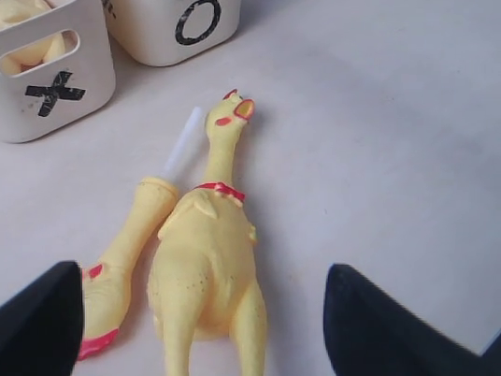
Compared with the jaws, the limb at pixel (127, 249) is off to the left.
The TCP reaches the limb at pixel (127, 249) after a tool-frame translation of 64 mm left, 128 mm down and 245 mm forward.
